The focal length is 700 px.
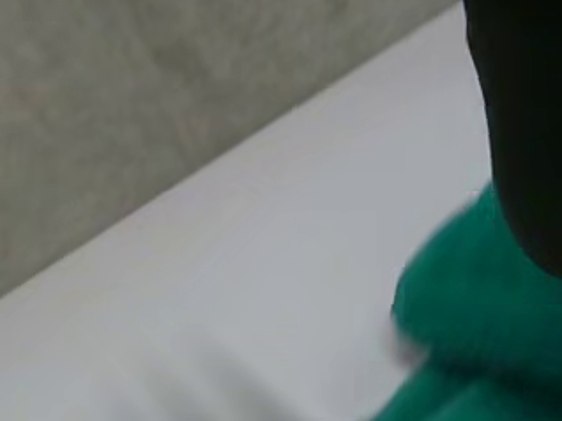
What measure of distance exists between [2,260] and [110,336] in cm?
21.0

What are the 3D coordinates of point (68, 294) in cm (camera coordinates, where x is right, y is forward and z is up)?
(-17.2, 54.8, -6.8)

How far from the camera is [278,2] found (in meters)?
0.70

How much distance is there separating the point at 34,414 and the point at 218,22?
41.7 centimetres

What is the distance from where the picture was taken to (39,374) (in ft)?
1.49

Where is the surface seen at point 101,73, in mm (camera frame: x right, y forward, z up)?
(-167, 626, 128)

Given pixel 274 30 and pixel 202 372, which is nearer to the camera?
pixel 202 372

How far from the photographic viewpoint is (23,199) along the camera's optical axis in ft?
2.00

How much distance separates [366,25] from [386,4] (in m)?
0.04

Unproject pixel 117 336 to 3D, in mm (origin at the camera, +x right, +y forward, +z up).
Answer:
(-108, 452, -83)

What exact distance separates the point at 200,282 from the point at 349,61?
377 millimetres

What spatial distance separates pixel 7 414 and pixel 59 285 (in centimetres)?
16.1

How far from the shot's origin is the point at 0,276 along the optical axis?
609 mm

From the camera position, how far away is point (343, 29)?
2.453 feet

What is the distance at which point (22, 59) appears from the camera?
588mm

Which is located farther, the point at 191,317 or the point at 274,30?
the point at 274,30

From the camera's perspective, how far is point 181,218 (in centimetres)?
58.8

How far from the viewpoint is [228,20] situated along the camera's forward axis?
681mm

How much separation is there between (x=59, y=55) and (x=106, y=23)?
54mm

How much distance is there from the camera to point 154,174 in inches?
26.26
